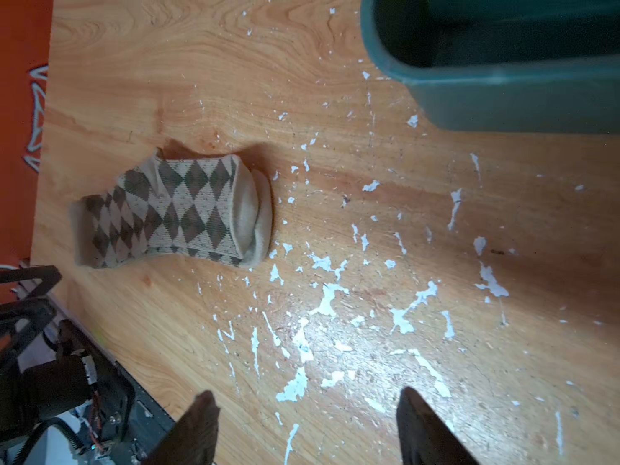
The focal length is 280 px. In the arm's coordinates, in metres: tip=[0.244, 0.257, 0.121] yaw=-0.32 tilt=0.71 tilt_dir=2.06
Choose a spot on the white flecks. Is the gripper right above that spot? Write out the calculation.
White flecks: at (330, 304)
Where the gripper would land: (391, 326)
Offset right in the picture ≈ -0.043 m
Offset up in the picture ≈ 0.009 m
Picture right, in the arm's axes = (cos(yaw), sin(yaw)) = (cos(-0.32), sin(-0.32)) = (0.949, -0.315)
Picture up, in the arm's axes = (-sin(yaw), cos(yaw)) = (0.315, 0.949)
Move = offset right · picture right + offset up · picture up = -0.043 · (0.949, -0.315) + 0.009 · (0.315, 0.949) = (-0.038, 0.022) m
Target = tip + move = (0.244, 0.257) + (-0.038, 0.022) = (0.206, 0.279) m
Distance to move = √((-0.038)² + 0.022²) = 0.044 m
Lined up (within 0.02 m)? 0.044 ≥ 0.02, so no
